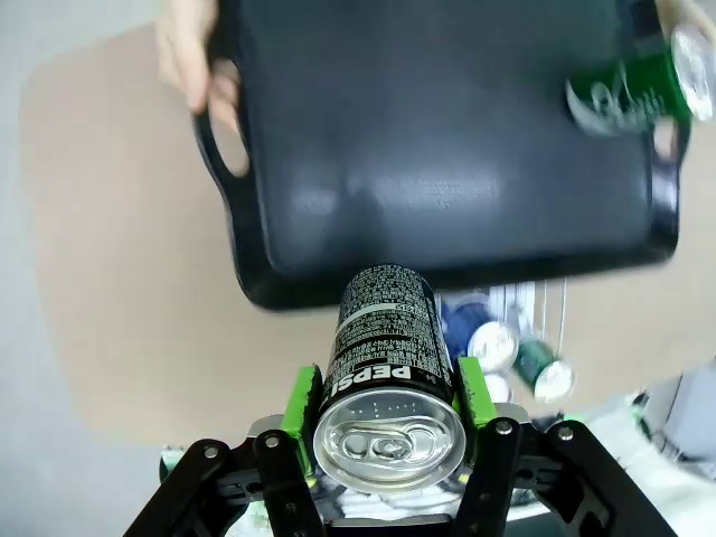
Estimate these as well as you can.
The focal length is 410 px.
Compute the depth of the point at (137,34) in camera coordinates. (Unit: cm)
40.5 cm
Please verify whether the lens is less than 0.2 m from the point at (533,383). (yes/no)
No
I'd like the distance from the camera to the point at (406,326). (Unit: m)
0.155 m
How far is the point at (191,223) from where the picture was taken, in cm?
47.0 cm
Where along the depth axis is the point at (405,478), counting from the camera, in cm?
12.0 cm
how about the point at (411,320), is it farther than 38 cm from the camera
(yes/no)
No
